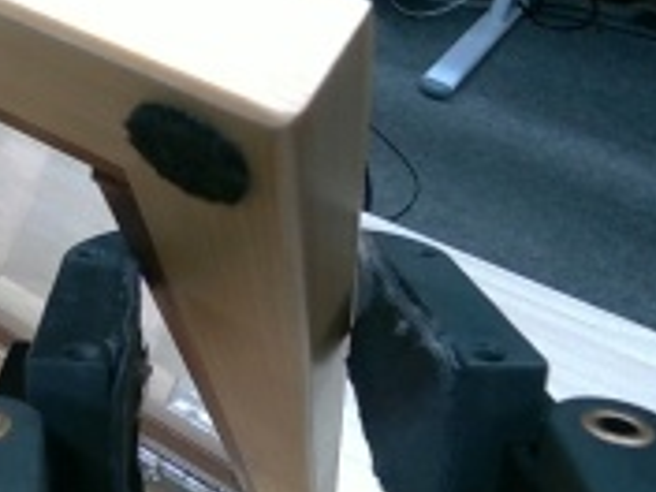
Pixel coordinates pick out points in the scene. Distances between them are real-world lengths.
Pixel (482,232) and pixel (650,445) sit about 4.7 ft from each other.
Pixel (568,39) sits 6.7 ft from the camera.
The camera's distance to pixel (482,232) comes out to 4.9 ft.
